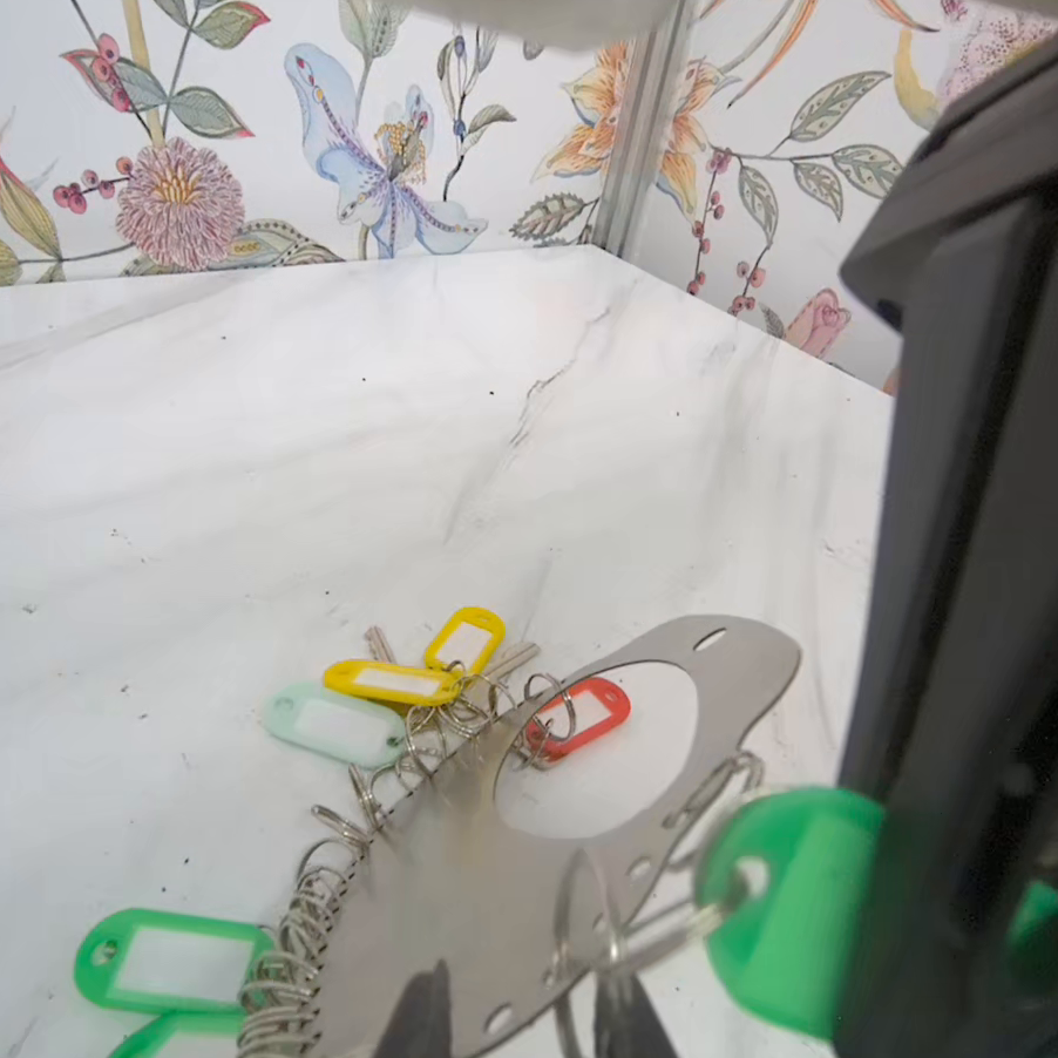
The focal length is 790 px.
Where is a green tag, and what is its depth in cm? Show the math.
Position in the image: (782, 942)
Opposite edges: (751, 1012), (805, 788)
Size in the image = √((805 − 751)² + (1012 − 788)²) = 230 px
Actual size ≈ 2.1 cm
Depth = focal length × actual size / size in the image = 790 × 2.1 / 230 = 7.2 cm
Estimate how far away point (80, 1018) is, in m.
0.188
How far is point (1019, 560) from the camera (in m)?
0.065
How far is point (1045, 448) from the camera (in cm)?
6.5
